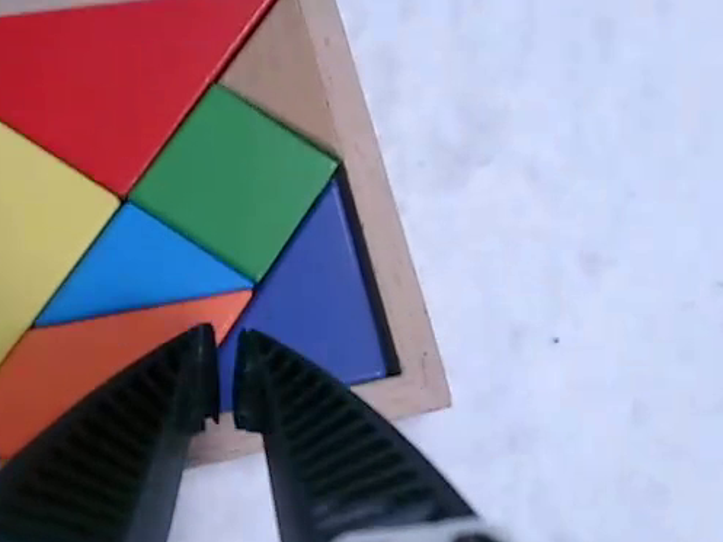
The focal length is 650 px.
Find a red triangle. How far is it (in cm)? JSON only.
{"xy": [83, 71], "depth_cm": 15.2}
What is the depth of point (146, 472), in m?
0.09
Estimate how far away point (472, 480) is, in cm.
14.6
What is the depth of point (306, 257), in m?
0.15
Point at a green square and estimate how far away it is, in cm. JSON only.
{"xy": [229, 178], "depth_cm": 14.7}
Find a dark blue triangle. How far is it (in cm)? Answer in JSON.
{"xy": [314, 288], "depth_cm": 14.4}
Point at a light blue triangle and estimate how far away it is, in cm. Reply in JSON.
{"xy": [143, 266], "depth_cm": 14.1}
